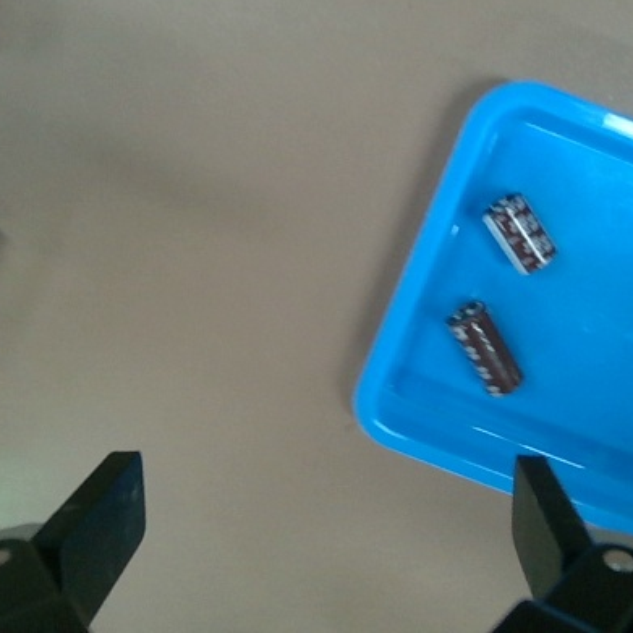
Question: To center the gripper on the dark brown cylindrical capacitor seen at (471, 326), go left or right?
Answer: From what I can see, right.

